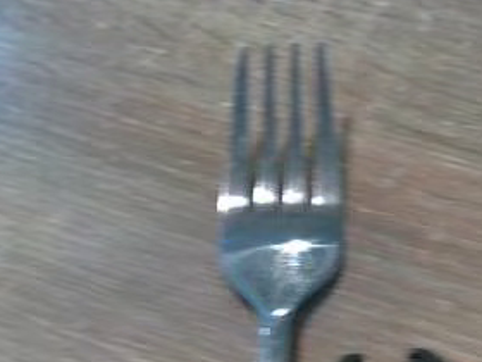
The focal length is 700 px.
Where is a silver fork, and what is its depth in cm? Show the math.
Pixel: (279, 204)
Edge pixels: (230, 283), (331, 280)
Apparent size = sqrt((331 - 230)^2 + (283 - 280)^2) = 101 px
Real size ≈ 1.7 cm
Depth = focal length * real size / apparent size = 700 * 1.7 / 101 = 11.8 cm
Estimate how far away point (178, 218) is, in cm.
12.6
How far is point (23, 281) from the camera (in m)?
0.120
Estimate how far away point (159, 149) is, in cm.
13.5
